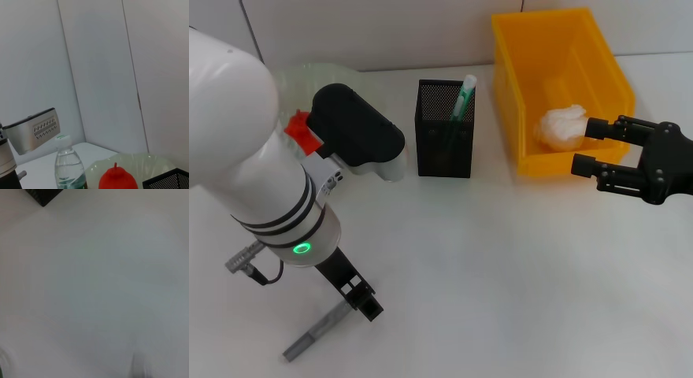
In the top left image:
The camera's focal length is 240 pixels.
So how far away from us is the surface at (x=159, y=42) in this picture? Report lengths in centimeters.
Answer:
56cm.
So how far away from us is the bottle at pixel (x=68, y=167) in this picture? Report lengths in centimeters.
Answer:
46cm.
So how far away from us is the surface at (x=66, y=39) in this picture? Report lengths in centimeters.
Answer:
97cm.
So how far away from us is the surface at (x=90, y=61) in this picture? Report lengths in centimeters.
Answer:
85cm.
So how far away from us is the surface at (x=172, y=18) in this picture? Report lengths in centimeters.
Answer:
52cm.
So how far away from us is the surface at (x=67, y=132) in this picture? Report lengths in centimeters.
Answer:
100cm.
